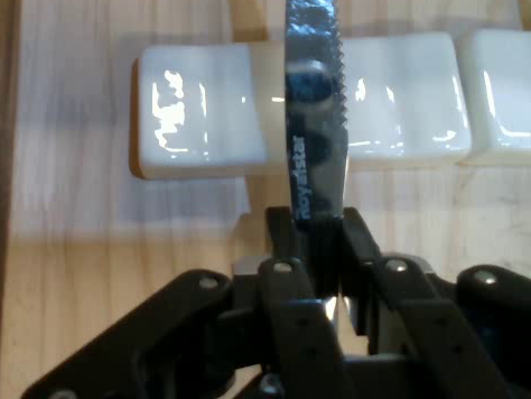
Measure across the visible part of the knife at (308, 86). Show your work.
Actual size ≈ 1.4 cm
Opposite edges: (285, 87), (342, 85)
Size in the image = √((342 - 285)² + (87 - 85)²) = 57 px
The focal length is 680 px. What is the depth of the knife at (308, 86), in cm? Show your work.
Depth = focal length × actual size / size in the image = 680 × 1.4 / 57 = 16.7 cm
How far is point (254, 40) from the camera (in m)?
0.239
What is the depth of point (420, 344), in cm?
10.3
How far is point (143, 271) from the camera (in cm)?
22.4
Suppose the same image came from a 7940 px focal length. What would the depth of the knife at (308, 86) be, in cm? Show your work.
Depth = focal length × actual size / size in the image = 7940 × 1.4 / 57 = 195.0 cm
